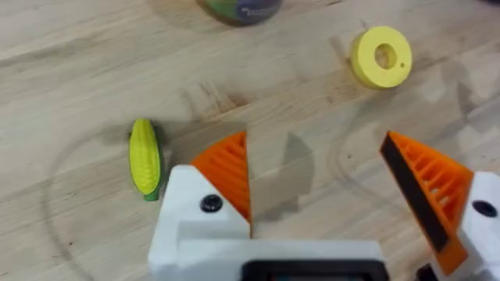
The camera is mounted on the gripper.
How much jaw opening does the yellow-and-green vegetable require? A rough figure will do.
~34 mm
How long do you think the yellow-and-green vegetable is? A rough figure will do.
~93 mm
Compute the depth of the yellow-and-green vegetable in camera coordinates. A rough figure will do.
~314 mm
